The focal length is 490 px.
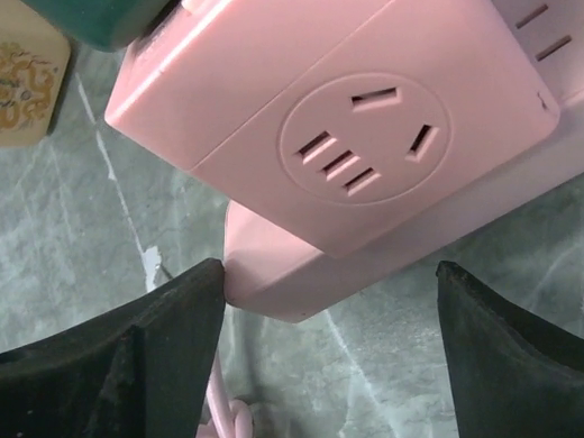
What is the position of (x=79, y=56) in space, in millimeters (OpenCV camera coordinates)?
(-92, -71, 223)

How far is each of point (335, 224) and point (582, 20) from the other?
66mm

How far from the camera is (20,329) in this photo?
28.8 centimetres

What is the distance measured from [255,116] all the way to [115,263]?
0.18 m

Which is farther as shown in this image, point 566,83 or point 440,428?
point 440,428

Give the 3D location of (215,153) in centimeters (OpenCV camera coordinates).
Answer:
(-1.3, -1.2, 8.8)

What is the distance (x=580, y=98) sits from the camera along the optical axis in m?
0.09

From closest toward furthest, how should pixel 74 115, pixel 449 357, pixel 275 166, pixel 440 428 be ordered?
pixel 275 166 < pixel 449 357 < pixel 440 428 < pixel 74 115

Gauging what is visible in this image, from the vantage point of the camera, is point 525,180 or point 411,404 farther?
point 411,404

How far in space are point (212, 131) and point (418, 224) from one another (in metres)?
0.06

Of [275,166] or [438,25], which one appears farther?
[275,166]

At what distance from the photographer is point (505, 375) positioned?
0.261ft

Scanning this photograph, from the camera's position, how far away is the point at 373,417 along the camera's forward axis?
181 millimetres

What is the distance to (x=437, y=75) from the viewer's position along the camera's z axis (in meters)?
0.08

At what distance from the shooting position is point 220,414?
0.662 feet

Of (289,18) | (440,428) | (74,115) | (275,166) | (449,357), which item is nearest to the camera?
(289,18)

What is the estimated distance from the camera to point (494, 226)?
0.475 ft

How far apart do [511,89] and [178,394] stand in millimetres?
91

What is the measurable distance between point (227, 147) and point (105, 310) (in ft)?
0.61

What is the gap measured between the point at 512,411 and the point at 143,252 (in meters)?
0.18

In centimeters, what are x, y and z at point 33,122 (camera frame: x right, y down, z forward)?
(-11.4, -4.3, 22.9)

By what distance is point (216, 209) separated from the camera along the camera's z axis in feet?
0.66

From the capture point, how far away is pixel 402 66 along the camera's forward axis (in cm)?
7.5
